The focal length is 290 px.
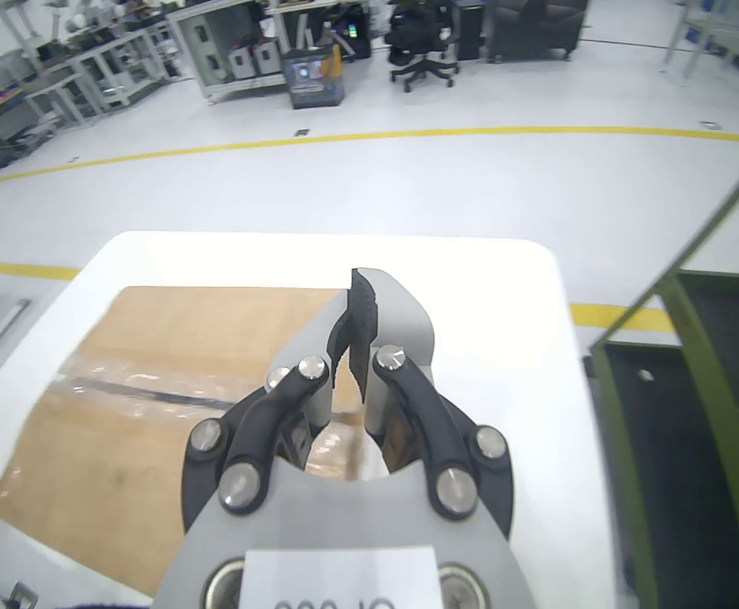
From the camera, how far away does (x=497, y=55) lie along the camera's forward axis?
8.322ft

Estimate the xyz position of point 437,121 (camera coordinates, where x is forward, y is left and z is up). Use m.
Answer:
(2.027, -0.484, 1.329)

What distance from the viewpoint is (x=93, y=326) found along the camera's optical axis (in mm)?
288

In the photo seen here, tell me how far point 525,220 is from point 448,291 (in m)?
1.18

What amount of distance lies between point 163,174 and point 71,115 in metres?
3.12

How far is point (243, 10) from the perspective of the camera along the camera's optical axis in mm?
2469

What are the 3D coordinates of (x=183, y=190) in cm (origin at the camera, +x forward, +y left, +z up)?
(192.6, 134.7, 81.7)

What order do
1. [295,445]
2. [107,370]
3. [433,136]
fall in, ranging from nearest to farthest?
1. [295,445]
2. [107,370]
3. [433,136]

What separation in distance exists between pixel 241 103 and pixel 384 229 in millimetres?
2581

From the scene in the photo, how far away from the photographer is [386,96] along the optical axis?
2.41 m

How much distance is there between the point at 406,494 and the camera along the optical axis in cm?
5.9

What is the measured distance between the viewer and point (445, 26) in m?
2.24

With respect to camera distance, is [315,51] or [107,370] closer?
[107,370]

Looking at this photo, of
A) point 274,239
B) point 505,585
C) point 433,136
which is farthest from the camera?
point 433,136

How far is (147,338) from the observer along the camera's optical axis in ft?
0.89

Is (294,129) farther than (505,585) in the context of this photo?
Yes

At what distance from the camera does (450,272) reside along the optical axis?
47.7 cm

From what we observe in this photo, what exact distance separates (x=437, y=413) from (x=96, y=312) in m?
0.73

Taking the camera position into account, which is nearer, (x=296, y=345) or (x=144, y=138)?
(x=296, y=345)

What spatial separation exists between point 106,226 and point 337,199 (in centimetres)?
162.6

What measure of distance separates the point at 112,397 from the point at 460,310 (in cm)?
41.7

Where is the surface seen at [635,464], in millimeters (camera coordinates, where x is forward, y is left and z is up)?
(681, -643, -389)

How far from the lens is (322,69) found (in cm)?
224.4
